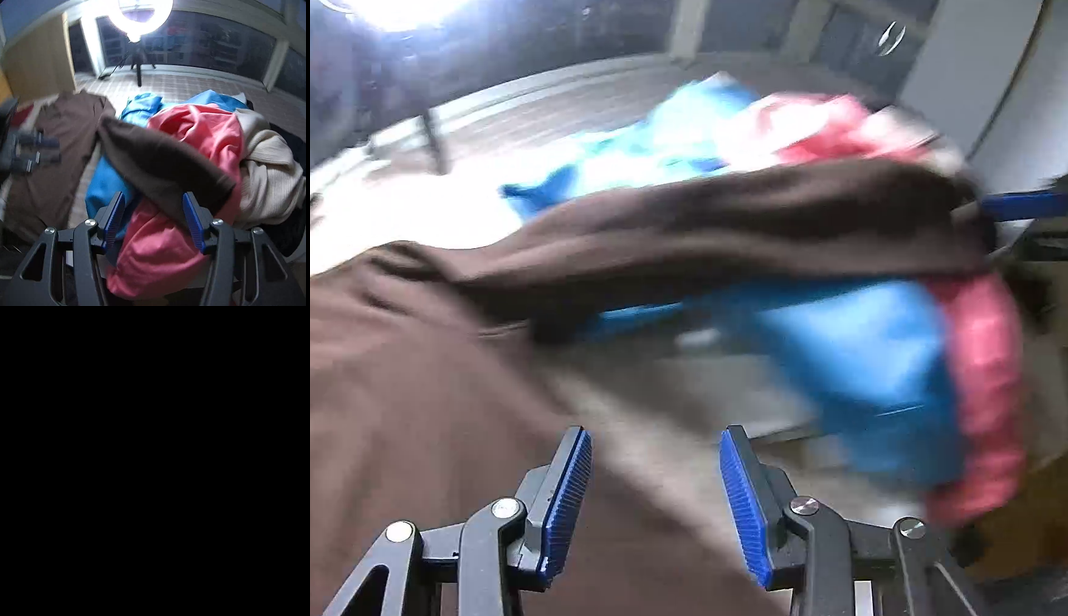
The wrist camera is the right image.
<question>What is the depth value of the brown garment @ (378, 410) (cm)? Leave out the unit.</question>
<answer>19.2</answer>
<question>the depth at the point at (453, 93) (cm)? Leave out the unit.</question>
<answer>39.9</answer>
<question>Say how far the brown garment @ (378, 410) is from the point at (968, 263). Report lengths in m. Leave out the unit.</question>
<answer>0.408</answer>
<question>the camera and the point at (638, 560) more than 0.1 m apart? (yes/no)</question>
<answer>yes</answer>
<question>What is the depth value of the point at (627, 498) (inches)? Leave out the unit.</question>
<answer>8.6</answer>
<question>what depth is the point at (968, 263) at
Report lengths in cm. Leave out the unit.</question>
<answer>18.3</answer>
